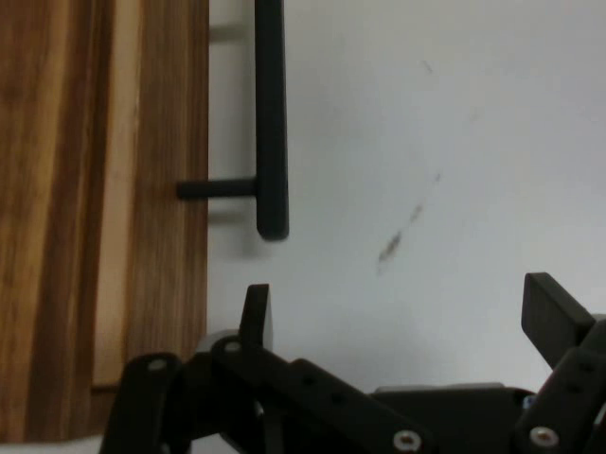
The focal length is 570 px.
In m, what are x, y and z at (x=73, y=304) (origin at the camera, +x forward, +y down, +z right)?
(0.209, 0.028, -0.083)

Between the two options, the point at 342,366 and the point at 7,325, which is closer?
the point at 7,325

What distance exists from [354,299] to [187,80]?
0.507ft

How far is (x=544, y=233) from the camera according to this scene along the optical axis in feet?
1.047

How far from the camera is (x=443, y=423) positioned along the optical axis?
107 millimetres

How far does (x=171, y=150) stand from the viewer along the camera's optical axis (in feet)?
0.938

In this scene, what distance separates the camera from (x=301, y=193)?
1.127ft

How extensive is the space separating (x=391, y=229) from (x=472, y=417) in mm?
226

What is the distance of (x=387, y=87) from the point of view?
1.164 feet

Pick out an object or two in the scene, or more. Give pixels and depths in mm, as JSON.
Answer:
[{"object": "handle", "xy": [269, 124], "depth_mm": 287}, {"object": "drawer", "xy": [103, 188], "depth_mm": 229}]

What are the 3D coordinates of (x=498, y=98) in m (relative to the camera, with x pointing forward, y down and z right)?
(0.344, -0.076, 0.116)

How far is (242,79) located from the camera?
14.58 inches

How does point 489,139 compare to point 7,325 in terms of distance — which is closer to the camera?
point 7,325

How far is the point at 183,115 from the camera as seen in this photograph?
1.018 ft

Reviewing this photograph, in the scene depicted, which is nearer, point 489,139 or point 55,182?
point 55,182

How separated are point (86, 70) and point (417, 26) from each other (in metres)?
0.214

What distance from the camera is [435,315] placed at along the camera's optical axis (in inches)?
12.39

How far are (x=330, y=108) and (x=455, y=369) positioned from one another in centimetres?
17.0
